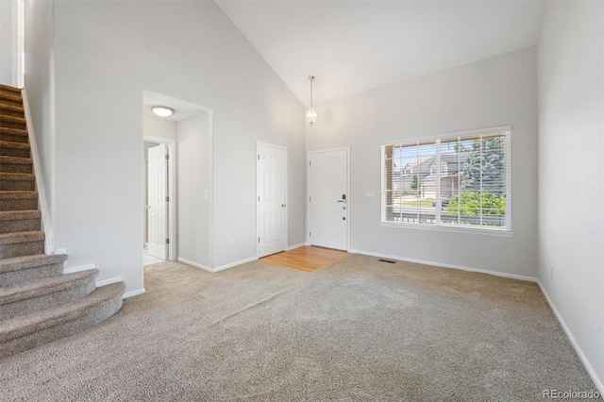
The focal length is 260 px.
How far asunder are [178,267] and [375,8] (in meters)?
4.76

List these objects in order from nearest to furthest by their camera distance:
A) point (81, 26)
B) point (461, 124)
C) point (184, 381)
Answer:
point (184, 381) < point (81, 26) < point (461, 124)

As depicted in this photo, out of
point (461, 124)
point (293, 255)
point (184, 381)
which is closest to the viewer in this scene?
point (184, 381)

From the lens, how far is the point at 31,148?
128 inches

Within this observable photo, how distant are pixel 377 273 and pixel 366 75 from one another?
3.38 metres

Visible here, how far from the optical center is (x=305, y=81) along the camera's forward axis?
16.8 ft

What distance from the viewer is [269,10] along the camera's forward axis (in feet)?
12.8

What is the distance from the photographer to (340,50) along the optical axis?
13.9 ft

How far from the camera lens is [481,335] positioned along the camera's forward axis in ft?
7.37

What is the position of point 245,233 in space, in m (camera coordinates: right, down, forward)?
(-0.98, 0.57, 4.52)

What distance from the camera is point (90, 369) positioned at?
1.81m

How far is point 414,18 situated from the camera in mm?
3473

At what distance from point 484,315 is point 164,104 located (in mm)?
4667

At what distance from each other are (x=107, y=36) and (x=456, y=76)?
4.72 m

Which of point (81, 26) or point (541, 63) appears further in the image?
point (541, 63)

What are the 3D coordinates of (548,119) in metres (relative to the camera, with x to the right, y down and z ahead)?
(2.78, -0.92, 2.92)

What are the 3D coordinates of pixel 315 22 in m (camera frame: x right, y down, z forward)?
(0.20, -2.66, 3.86)

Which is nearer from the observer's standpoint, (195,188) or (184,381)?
(184,381)

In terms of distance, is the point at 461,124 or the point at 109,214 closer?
the point at 109,214

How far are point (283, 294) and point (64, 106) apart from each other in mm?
3065

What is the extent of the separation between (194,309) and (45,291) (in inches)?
50.3

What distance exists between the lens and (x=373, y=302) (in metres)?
2.91

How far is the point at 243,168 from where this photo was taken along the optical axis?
448 centimetres
